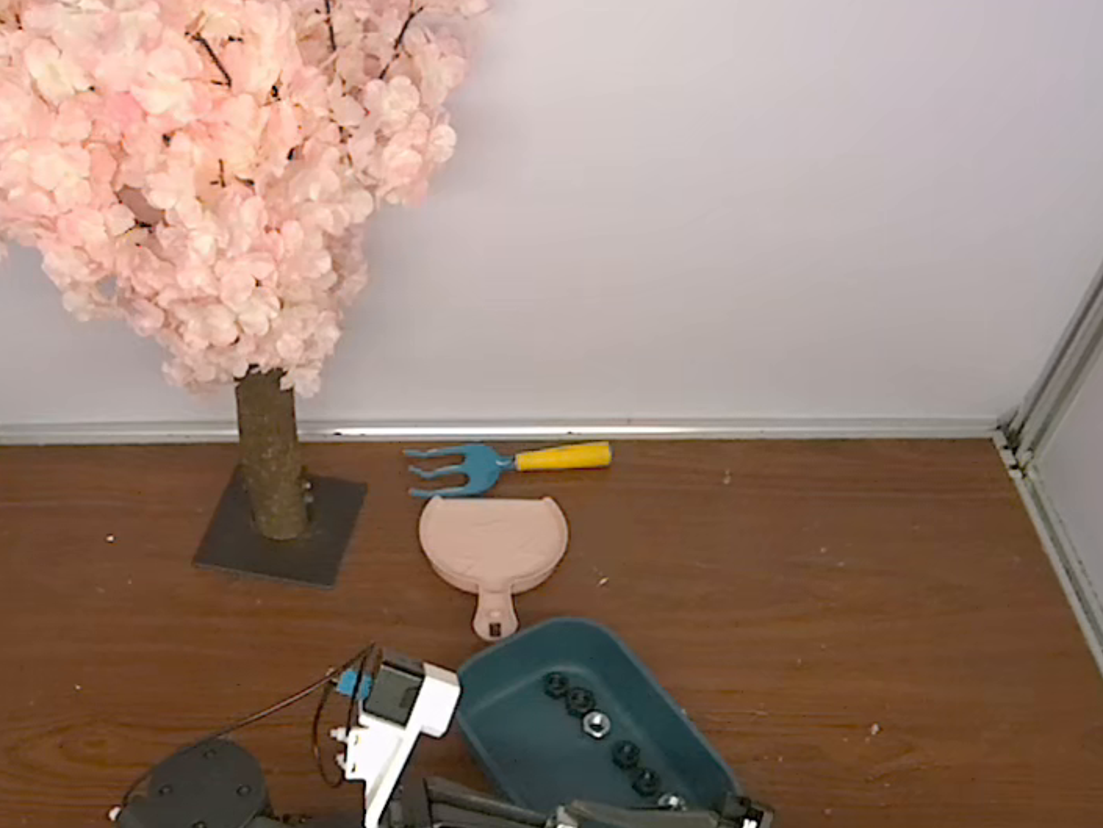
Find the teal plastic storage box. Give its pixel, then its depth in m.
(556, 702), 1.015 m
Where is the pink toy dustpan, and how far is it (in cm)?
(493, 550), 113.3 cm
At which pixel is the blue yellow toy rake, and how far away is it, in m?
(476, 471), 1.184 m
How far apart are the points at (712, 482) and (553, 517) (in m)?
0.18
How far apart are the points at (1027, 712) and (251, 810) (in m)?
0.78
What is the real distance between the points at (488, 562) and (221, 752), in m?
0.59
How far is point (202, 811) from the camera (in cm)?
54.4
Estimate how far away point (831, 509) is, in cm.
115.6
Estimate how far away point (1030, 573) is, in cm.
112.9
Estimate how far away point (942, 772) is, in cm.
97.8
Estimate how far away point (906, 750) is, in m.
0.99
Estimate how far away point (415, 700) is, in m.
0.60
